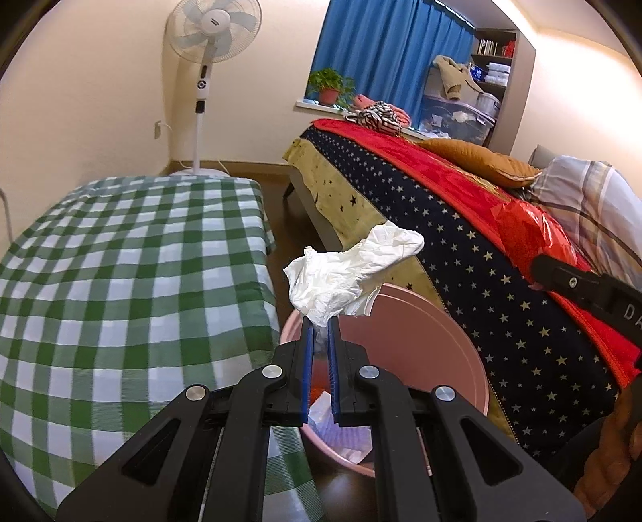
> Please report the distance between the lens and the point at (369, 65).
1.65 m.
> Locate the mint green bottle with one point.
Not in frame.
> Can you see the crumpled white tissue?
Yes.
